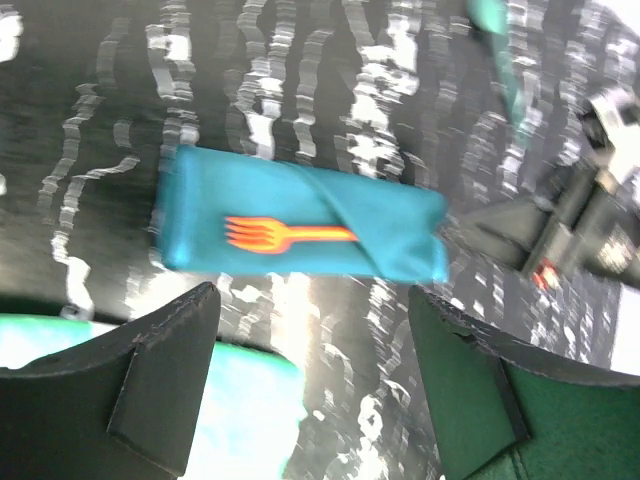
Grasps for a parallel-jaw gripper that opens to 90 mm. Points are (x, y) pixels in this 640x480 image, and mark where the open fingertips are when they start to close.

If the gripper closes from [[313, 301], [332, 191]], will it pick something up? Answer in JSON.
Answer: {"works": false, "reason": "finger_hits_object"}

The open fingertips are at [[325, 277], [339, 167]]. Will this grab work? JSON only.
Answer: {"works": true}

